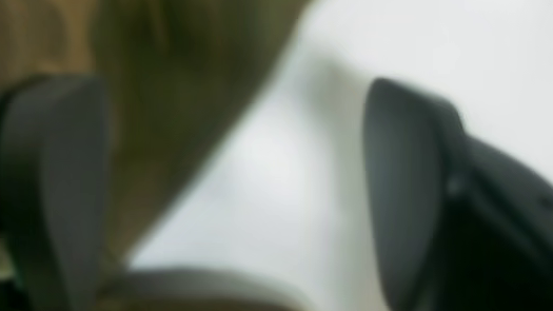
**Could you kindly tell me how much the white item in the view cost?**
I'm sorry, but the price of the white item can't be told from a photo.

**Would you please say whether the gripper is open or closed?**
The gripper appears to be open, with a gap between its two dark fingers.

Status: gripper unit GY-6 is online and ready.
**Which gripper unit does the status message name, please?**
GY-6

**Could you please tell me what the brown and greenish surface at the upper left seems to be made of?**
The photo is too blurry to be sure, but its streaky brown look could be wood or fabric.

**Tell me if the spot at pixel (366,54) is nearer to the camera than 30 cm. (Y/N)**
Y.

